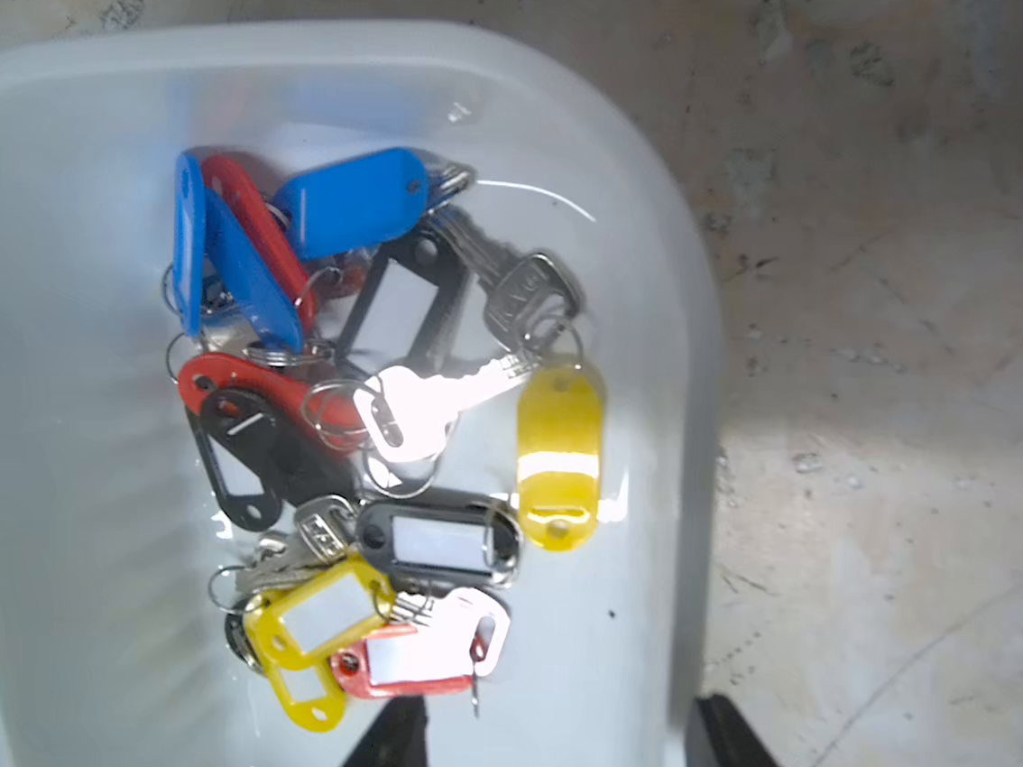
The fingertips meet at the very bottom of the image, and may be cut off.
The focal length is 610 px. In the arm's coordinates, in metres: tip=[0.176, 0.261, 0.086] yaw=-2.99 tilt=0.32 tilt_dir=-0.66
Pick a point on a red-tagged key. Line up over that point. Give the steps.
Red-tagged key: at (220, 170)
Going straight down, the gripper lands at: (594, 526)
Gap right in the picture: about -0.096 m
Gap up in the picture: about 0.086 m
Picture right, in the arm's axes = (cos(yaw), sin(yaw)) = (cos(-2.99), sin(-2.99)) = (-0.989, -0.151)
Picture up, in the arm's axes = (-sin(yaw), cos(yaw)) = (0.151, -0.989)
Move = gap right * picture right + gap up * picture up = -0.096 * (-0.989, -0.151) + 0.086 * (0.151, -0.989) = (0.108, -0.071) m
New position = tip + move = (0.176, 0.261) + (0.108, -0.071) = (0.284, 0.190) m
Length of the move = sqrt(0.108^2 + (-0.071)^2) = 0.129 m
Already lined up (within 0.02 m)? 0.129 >= 0.02, so no
